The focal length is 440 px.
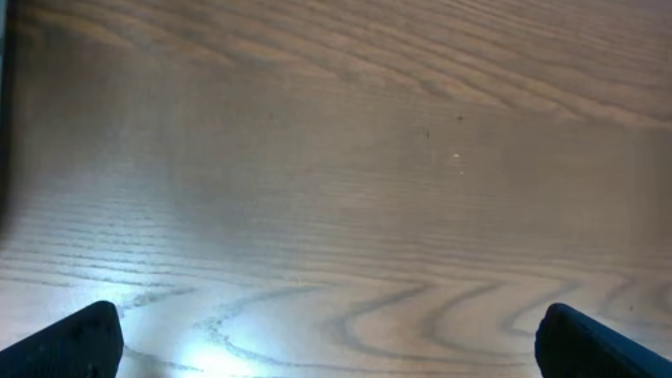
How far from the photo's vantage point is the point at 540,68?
443mm

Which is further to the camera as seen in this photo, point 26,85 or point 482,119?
point 482,119

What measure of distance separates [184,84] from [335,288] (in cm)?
21.5

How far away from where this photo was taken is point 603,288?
0.51 meters

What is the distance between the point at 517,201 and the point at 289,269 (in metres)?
0.24

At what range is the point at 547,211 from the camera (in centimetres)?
46.9

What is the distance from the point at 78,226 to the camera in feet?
1.04

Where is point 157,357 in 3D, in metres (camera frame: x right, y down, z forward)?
(-0.143, 0.134, 0.350)

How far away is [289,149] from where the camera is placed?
0.36m

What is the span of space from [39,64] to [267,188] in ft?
0.61

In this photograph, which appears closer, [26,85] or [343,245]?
[26,85]

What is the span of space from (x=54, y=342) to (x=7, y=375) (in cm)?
1.1

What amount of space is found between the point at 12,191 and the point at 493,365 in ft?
1.53

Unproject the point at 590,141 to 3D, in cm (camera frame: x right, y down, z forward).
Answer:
(27.6, -5.2, 47.9)

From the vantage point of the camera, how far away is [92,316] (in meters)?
0.09

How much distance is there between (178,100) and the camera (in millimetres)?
329

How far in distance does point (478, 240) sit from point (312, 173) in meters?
0.19

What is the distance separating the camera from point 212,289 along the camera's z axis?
358 millimetres

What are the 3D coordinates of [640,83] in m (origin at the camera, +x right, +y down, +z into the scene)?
(0.344, -0.120, 0.495)

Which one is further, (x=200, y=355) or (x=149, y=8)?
(x=200, y=355)

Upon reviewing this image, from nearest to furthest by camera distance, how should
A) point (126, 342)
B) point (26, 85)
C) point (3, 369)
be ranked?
point (3, 369) < point (26, 85) < point (126, 342)

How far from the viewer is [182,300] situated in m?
0.35

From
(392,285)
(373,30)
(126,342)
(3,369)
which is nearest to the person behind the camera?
(3,369)
